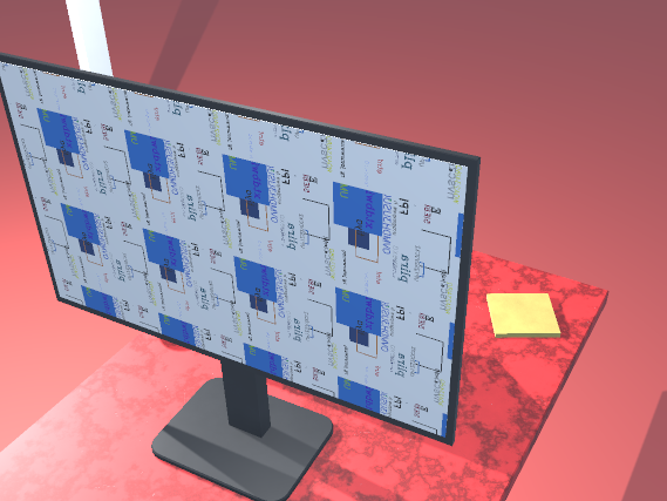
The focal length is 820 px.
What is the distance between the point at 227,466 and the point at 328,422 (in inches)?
6.15

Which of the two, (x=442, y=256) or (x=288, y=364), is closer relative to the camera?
(x=442, y=256)

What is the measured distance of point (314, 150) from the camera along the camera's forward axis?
0.828 m

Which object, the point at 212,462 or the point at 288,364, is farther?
the point at 212,462

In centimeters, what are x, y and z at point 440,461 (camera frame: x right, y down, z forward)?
(14.6, 28.9, 113.0)

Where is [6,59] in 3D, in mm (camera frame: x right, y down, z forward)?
(-388, -227, 977)

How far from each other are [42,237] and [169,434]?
327mm

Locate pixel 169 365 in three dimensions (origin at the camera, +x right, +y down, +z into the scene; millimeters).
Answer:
(-259, 181, 1298)

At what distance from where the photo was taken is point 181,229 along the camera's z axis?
3.243ft

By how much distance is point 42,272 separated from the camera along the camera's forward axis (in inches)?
108.29

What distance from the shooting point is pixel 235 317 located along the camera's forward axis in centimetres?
102.8

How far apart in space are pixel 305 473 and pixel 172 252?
35.2 centimetres

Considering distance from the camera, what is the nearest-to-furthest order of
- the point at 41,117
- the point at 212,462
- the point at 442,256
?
the point at 442,256, the point at 41,117, the point at 212,462

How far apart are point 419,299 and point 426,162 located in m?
0.164

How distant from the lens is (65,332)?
249.7cm

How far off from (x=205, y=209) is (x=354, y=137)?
0.235 metres

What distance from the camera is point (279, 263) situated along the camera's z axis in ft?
3.079

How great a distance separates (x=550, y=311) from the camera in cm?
137.3

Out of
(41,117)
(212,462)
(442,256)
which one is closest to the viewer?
(442,256)

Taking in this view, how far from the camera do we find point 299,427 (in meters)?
1.172

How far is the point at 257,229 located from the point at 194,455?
385mm

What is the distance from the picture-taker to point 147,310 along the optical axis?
1.109 metres
